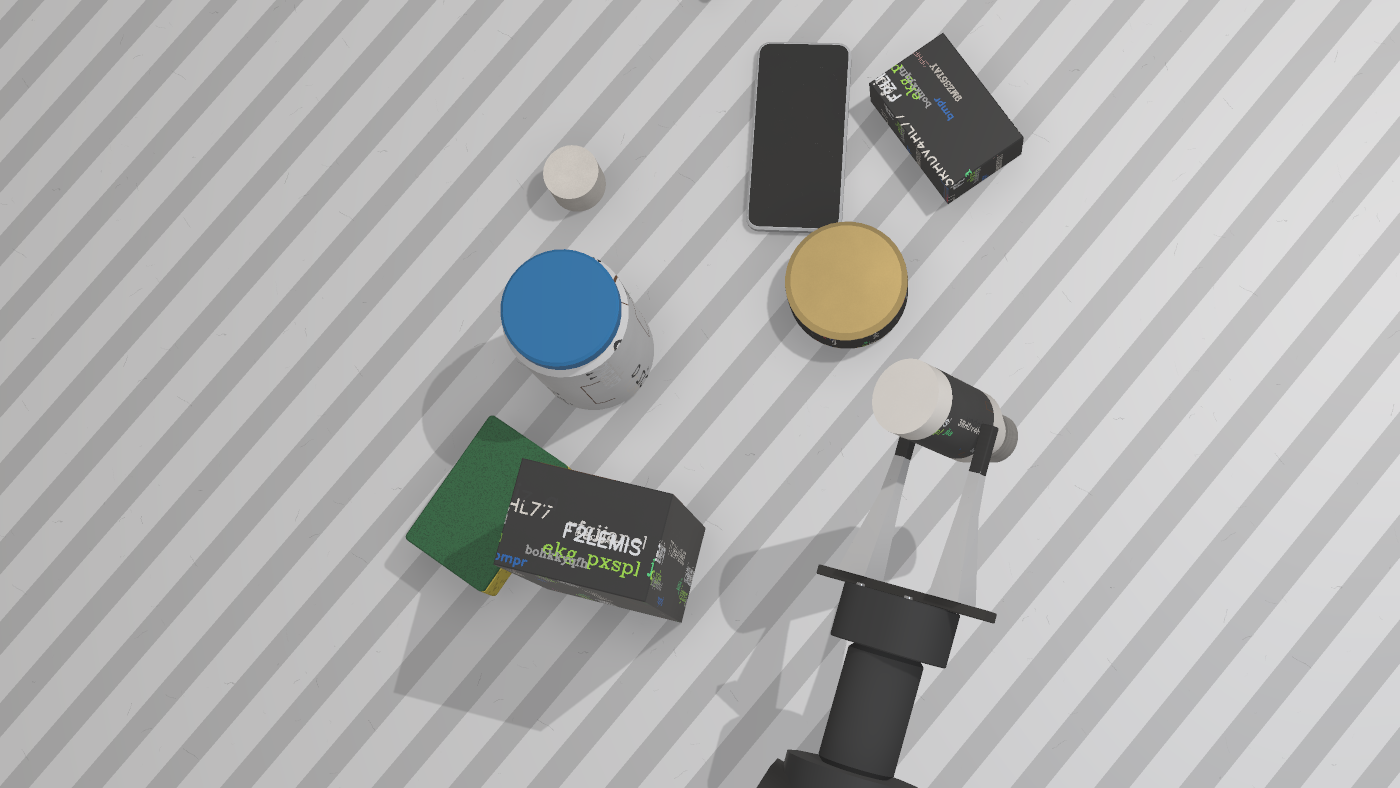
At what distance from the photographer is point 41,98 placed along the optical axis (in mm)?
1403

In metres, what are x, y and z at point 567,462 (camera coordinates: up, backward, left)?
(-0.049, -1.295, 0.094)

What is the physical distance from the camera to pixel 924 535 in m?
1.254

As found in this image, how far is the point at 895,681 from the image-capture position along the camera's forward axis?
41.07 inches

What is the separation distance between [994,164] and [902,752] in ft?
1.350

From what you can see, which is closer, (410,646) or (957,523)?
(957,523)

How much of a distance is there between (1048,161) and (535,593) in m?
0.474

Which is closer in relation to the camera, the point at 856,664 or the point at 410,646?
the point at 856,664

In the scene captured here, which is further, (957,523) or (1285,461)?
(1285,461)

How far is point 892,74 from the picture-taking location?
1282 mm

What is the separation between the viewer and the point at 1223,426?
124.3 cm

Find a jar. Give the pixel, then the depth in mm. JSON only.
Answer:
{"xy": [577, 329], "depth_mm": 1169}

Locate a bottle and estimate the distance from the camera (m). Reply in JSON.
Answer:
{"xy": [939, 411], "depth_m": 1.028}

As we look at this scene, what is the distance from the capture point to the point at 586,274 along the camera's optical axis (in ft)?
3.856

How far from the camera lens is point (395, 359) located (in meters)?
1.326

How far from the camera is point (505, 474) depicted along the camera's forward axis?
4.122 feet

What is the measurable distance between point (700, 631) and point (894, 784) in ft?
0.820

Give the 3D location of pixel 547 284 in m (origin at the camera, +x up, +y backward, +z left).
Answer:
(0.071, -1.177, 0.098)

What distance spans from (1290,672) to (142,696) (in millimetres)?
794
